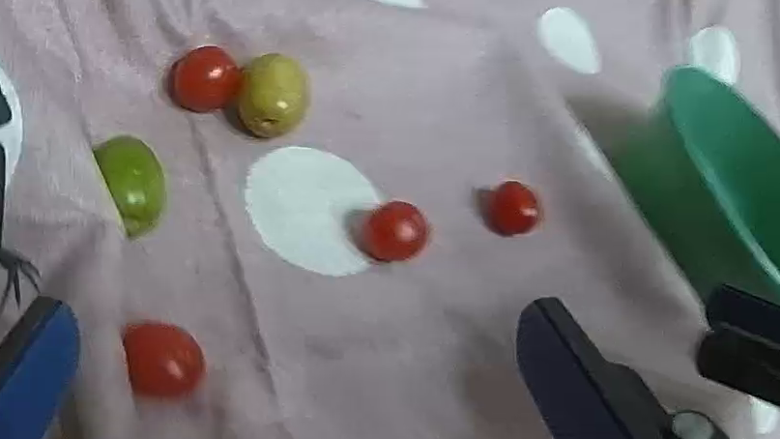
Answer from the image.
(1) Calculate the distance from the yellow-green fruit at 274,93 to the red tomato at 167,364. Use a full sentence.
Solution: The straight-line distance between the yellow-green fruit at 274,93 and the red tomato at 167,364 is 13.8 cm.
(2) which of the red tomato at 167,364 and the yellow-green fruit at 274,93 does the camera see from farther away
Use a full sentence.
Solution: Out of the red tomato at 167,364 and the yellow-green fruit at 274,93, the one further from the camera is the yellow-green fruit.
(3) From this photo, how wide is the yellow-green fruit at 274,93? Use a full sentence.
Solution: The true width of the yellow-green fruit at 274,93 is 3.3 cm.
(4) How far is the green fruit at 130,167 from me, looking through this camera? Use a full sentence.
Solution: By my estimate, the green fruit at 130,167 is 22.1 cm from the camera.
